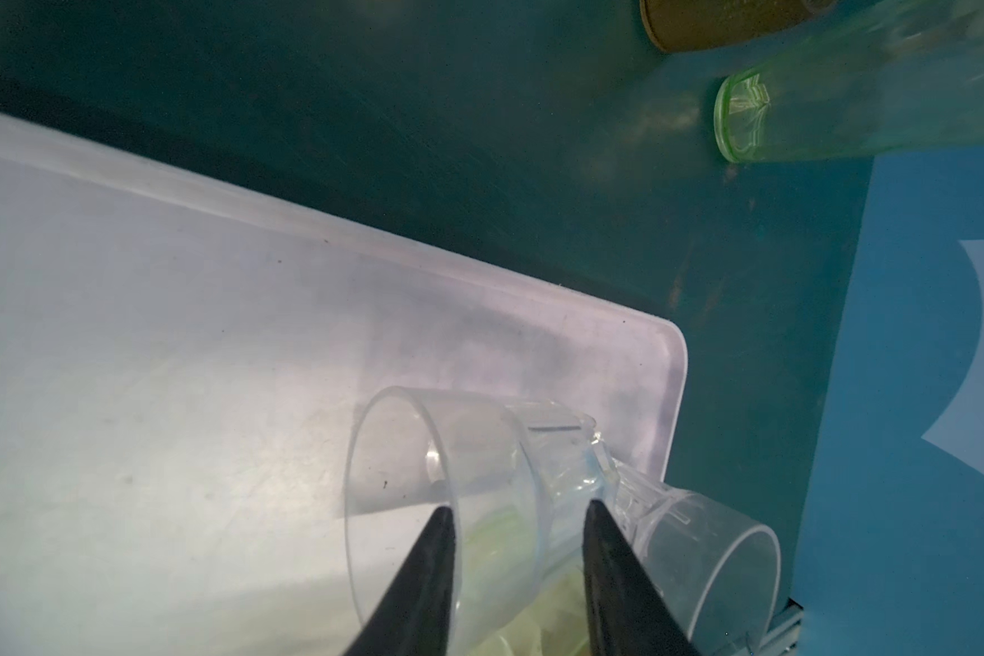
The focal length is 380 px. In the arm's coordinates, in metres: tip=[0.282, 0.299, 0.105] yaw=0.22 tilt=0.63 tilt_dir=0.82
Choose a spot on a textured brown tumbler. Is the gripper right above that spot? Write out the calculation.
Textured brown tumbler: pixel (685, 24)
Spot straight below the gripper: (406, 408)
Error right in the picture ≈ 0.157 m
Error up in the picture ≈ 0.181 m
Picture right, in the arm's axes = (cos(yaw), sin(yaw)) = (cos(0.22), sin(0.22)) = (0.976, 0.218)
Picture up, in the arm's axes = (-sin(yaw), cos(yaw)) = (-0.218, 0.976)
Move = error right × picture right + error up × picture up = 0.157 × (0.976, 0.218) + 0.181 × (-0.218, 0.976) = (0.114, 0.211) m
New position = tip + move = (0.282, 0.299) + (0.114, 0.211) = (0.396, 0.510) m
Length of the move = √(0.114² + 0.211²) = 0.240 m
Lined up (within 0.02 m)? 0.240 ≥ 0.02, so no
